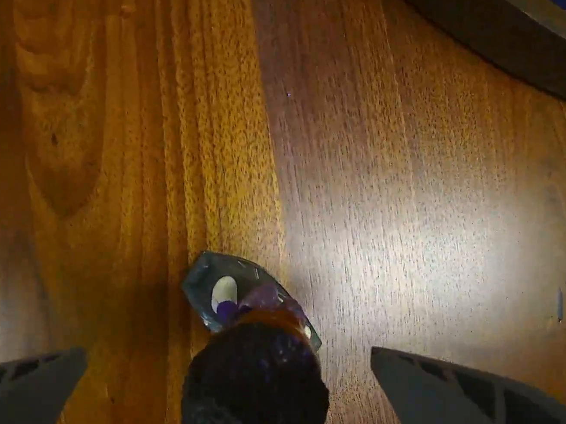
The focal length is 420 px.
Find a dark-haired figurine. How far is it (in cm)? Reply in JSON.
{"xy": [253, 389], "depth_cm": 10.4}
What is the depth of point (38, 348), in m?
0.212
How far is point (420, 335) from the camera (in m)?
0.204
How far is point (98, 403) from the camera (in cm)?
21.1
